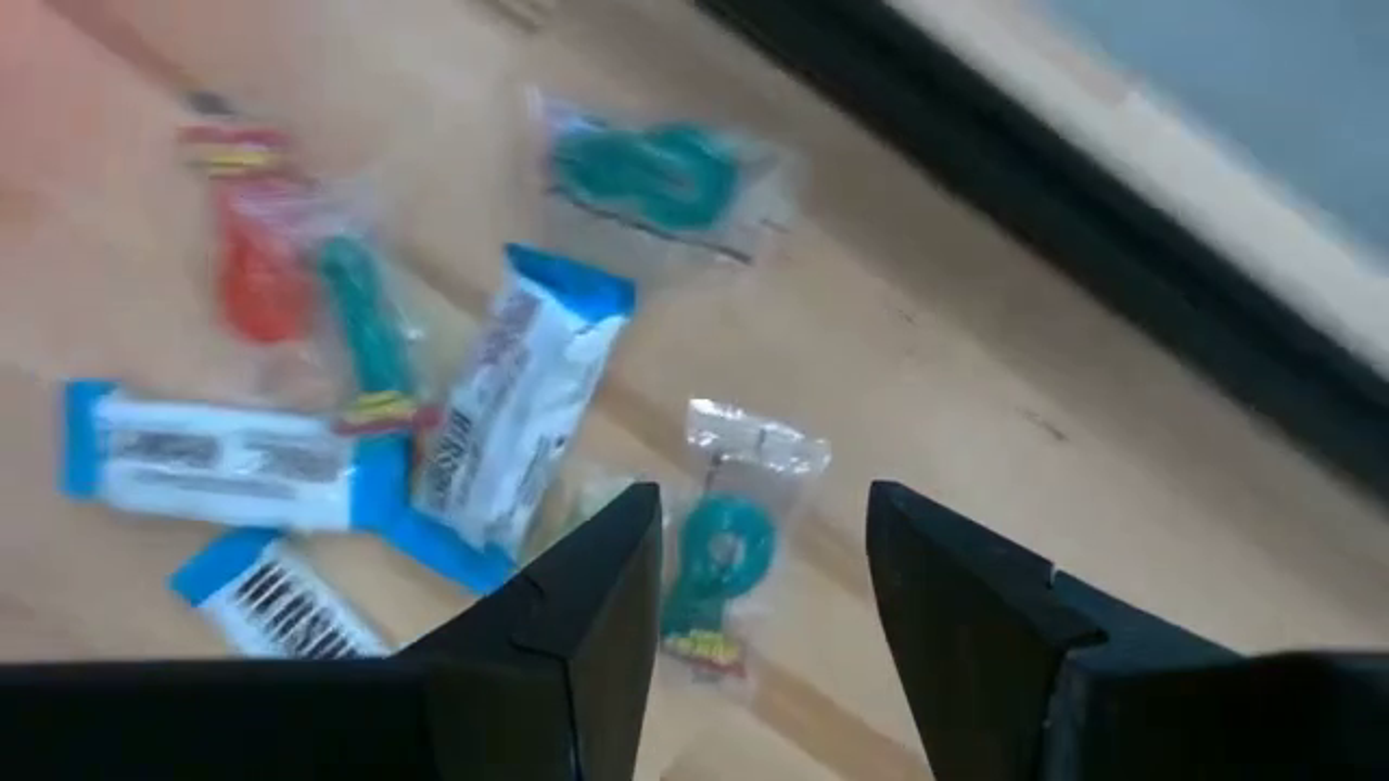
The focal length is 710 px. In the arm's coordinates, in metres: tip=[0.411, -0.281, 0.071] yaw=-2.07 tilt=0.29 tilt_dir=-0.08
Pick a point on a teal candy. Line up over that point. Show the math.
Teal candy: at (717, 582)
Where the gripper would land: (785, 435)
Error right in the picture: about -0.017 m
Error up in the picture: about -0.039 m
Picture right, in the arm's axes = (cos(yaw), sin(yaw)) = (cos(-2.07), sin(-2.07)) = (-0.479, -0.878)
Picture up, in the arm's axes = (-sin(yaw), cos(yaw)) = (0.878, -0.479)
Move = error right * picture right + error up * picture up = -0.017 * (-0.479, -0.878) + (-0.039) * (0.878, -0.479) = (-0.026, 0.034) m
Target = tip + move = (0.411, -0.281) + (-0.026, 0.034) = (0.385, -0.247) m
Distance to move = sqrt((-0.026)^2 + 0.034^2) = 0.043 m
Lined up before the move (within 0.02 m)? 0.043 >= 0.02, so no
